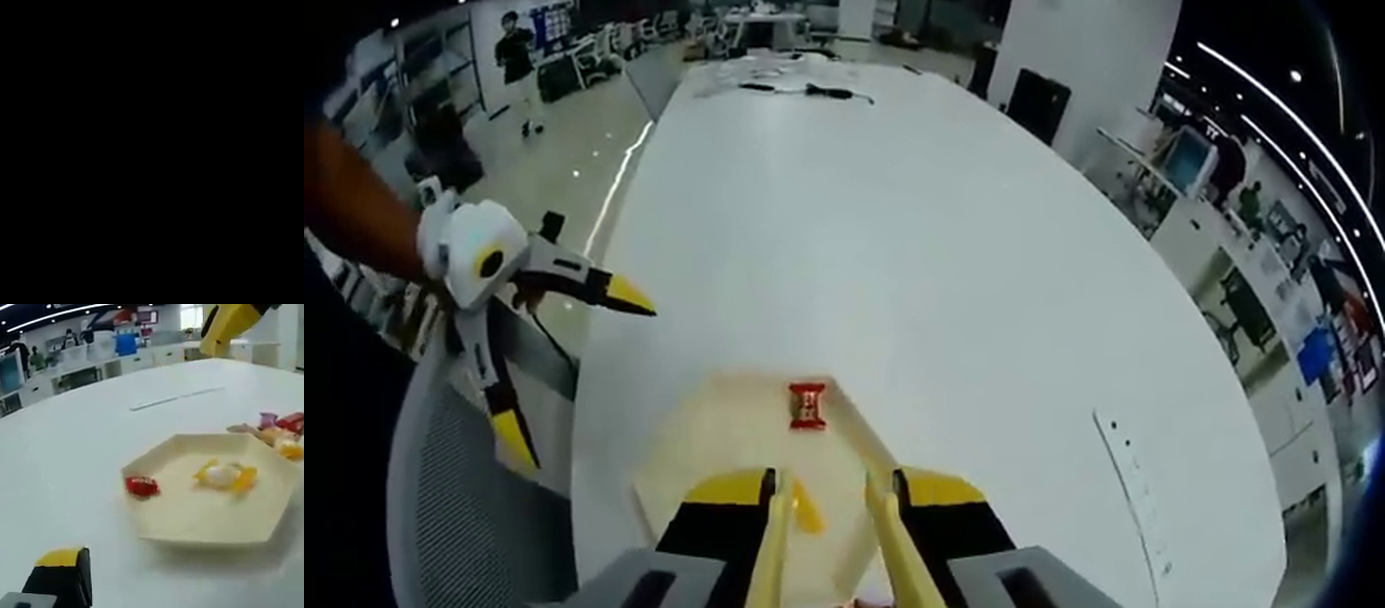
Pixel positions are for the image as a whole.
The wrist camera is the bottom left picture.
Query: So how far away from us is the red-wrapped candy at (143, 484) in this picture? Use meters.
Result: 0.275 meters.
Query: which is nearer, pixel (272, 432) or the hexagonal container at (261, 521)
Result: The hexagonal container at (261, 521).
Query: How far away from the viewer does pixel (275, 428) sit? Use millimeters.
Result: 368 millimeters.
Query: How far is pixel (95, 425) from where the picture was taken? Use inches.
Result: 21.7 inches.
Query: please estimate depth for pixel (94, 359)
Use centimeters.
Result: 236.5 centimeters.
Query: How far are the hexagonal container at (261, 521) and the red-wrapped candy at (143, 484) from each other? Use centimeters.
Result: 14.5 centimeters.
